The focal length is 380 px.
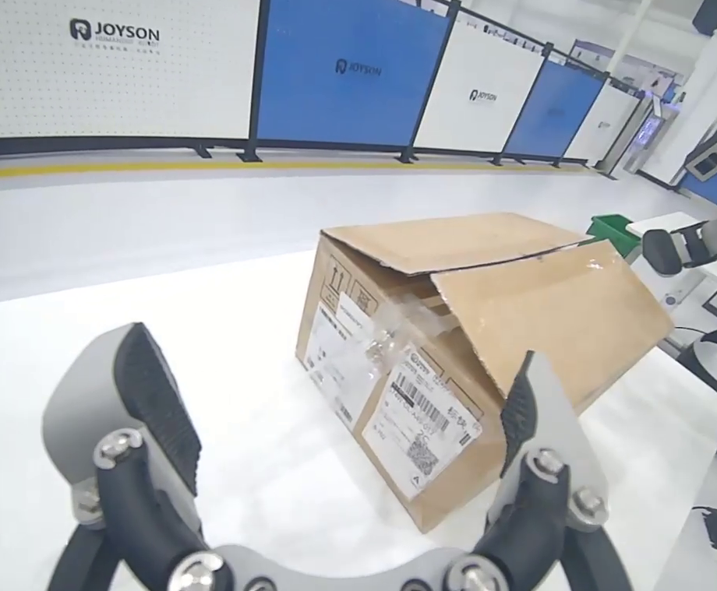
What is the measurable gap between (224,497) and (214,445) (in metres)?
0.049

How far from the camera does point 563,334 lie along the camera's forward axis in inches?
11.54

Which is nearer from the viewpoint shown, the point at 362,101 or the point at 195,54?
the point at 195,54

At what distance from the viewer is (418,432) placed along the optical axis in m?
0.282

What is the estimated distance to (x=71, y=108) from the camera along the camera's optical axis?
1.811 metres

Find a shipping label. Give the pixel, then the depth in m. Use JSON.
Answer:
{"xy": [425, 407], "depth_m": 0.272}

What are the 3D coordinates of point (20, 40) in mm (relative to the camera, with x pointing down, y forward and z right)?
(-1135, 1549, -1485)

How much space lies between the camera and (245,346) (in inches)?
16.66

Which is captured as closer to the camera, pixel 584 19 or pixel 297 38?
pixel 297 38

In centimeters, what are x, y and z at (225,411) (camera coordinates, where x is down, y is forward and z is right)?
(11.4, 35.0, -13.0)

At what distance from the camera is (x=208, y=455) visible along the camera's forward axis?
311 millimetres

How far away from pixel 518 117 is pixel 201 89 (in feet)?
10.724

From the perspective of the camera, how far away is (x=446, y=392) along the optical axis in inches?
10.02

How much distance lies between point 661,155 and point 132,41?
6446 mm

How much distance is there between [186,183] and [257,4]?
1.036 metres

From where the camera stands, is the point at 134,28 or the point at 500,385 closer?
the point at 500,385

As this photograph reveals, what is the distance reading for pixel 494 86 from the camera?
3617 mm

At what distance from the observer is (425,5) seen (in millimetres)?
2877
